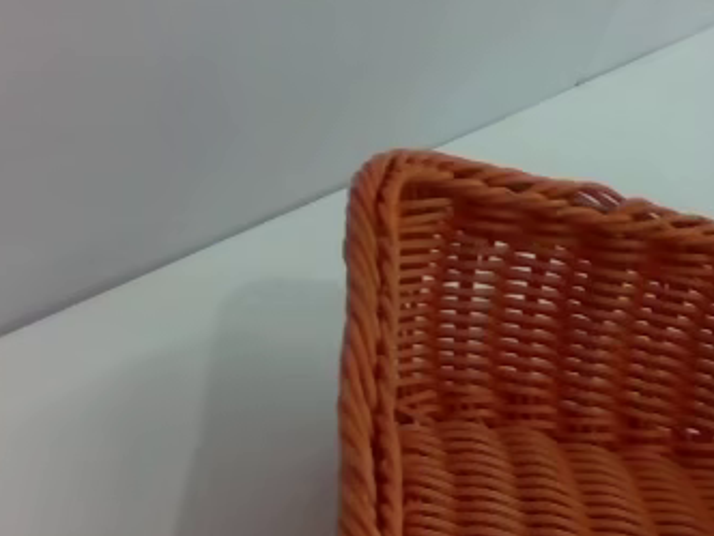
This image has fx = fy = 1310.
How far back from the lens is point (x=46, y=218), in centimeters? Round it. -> Its depth is about 45 centimeters.
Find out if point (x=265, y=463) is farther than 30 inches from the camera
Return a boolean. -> False
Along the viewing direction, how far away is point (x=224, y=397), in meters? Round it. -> I'd estimate 0.47 meters.
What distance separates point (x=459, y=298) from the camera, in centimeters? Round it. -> Somewhere near 48 centimeters.
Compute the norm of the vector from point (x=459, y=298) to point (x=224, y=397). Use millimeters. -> Close to 92 millimeters.
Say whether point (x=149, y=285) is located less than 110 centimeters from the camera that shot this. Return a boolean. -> True
